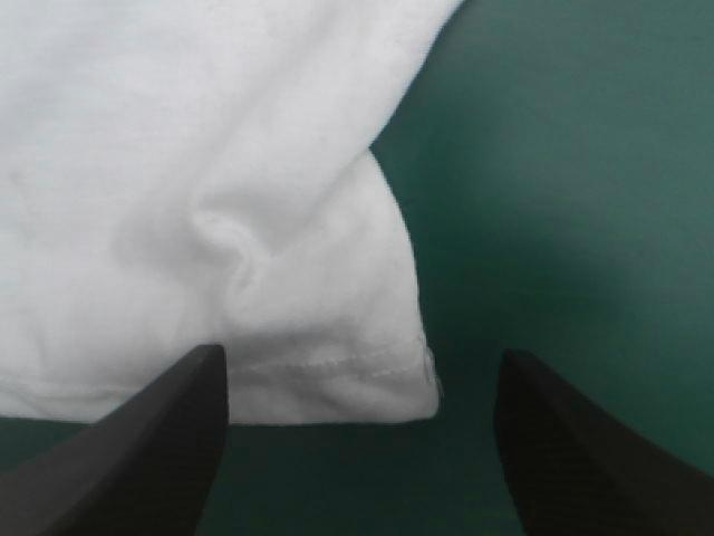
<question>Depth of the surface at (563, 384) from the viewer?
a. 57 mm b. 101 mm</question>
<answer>b</answer>
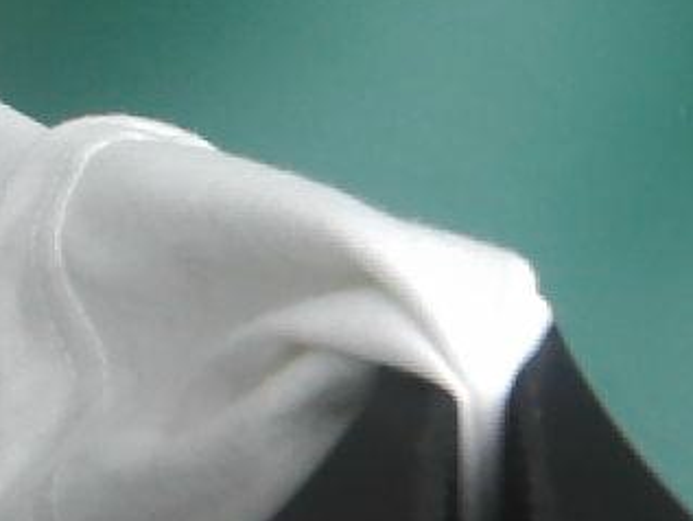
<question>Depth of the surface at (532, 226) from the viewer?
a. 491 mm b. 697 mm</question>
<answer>a</answer>
